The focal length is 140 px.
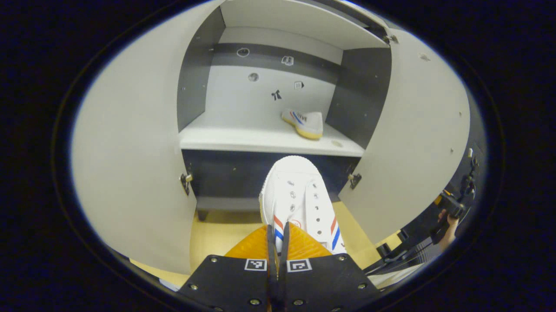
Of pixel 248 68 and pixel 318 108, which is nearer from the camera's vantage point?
pixel 248 68

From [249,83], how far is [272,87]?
0.240 feet

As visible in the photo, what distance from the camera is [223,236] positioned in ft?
0.858

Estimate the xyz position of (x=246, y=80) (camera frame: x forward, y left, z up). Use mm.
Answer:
(342, 91, 257)

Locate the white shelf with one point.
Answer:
[260,139]

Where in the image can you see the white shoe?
(299, 199)

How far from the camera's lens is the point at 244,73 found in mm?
325

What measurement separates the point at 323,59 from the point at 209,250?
0.701 m

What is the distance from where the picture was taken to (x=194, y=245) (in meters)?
0.220

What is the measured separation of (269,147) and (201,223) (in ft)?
0.912

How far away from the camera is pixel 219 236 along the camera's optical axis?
25.8 centimetres

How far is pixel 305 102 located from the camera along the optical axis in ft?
1.391

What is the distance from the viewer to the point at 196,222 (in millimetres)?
276

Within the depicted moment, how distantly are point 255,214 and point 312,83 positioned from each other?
488mm

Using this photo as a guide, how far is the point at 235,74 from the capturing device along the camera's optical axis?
12.61 inches

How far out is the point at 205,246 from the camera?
8.87 inches

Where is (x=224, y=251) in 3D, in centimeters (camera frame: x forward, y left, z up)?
(22.6, 12.0, -24.0)
